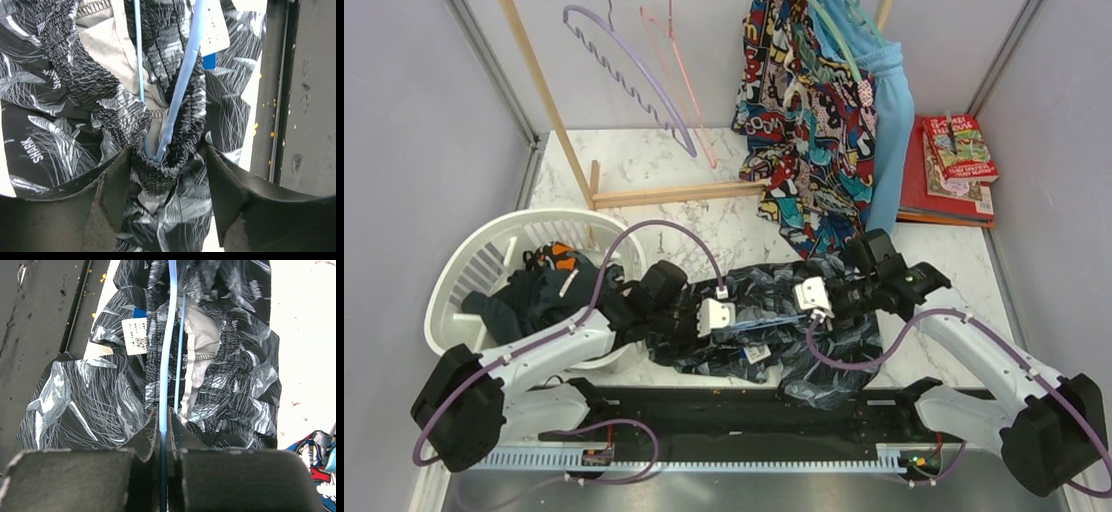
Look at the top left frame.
You're trying to reach the tag seen at (215, 26). Move left or right? Tell me briefly. -> That's right.
How far to the side of the end effector does the shorts seen at (52, 131) lie? Tell me briefly. -> For the shorts seen at (52, 131): 9 cm left.
Forward gap along the gripper's axis between gripper tips and the tag seen at (215, 26)? Tell me briefly. -> Approx. 8 cm.
Is the shorts seen at (52, 131) still farther away than 3.4 cm along the line the tool tip is pointing? (Y/N) -> N
